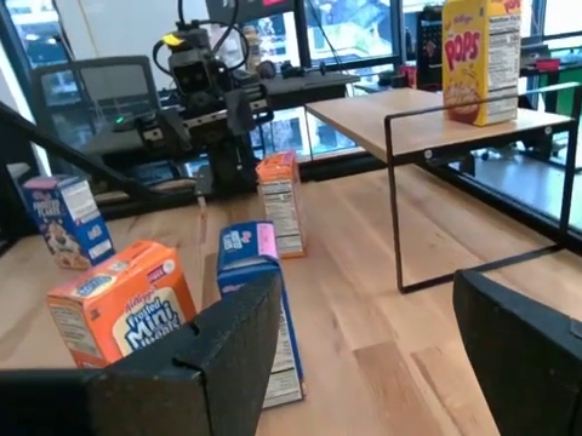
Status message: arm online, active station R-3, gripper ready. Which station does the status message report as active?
Station R-3
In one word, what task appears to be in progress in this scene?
Grasping
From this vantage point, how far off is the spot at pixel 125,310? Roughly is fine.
Approximately 27cm
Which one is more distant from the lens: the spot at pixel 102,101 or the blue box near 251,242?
The spot at pixel 102,101
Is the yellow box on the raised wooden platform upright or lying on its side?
It is upright.
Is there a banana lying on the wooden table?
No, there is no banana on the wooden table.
